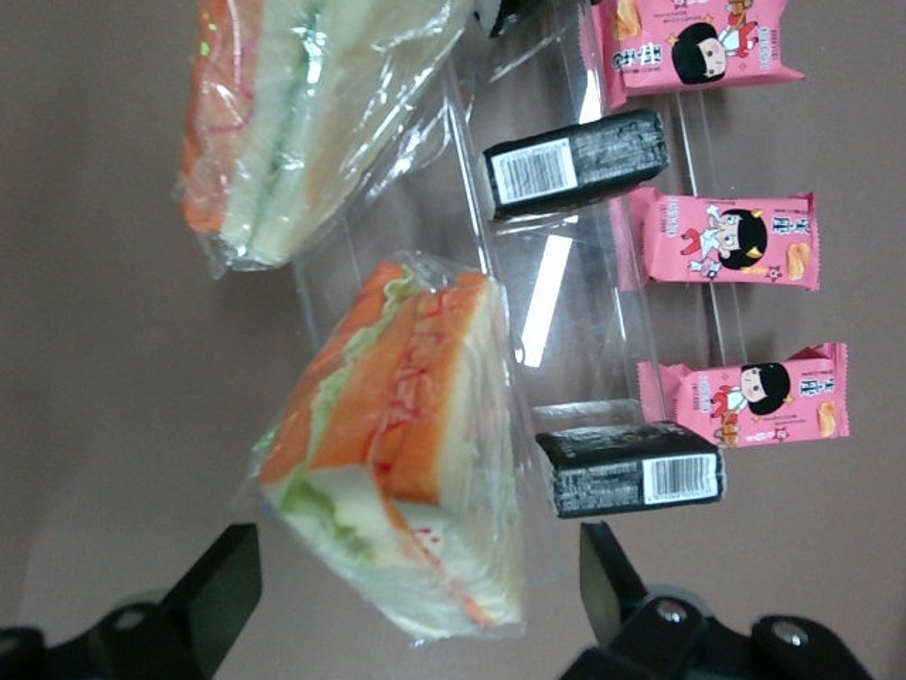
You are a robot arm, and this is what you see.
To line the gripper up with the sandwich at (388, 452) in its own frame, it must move 35 mm up.
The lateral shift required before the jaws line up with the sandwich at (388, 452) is 5 mm left.
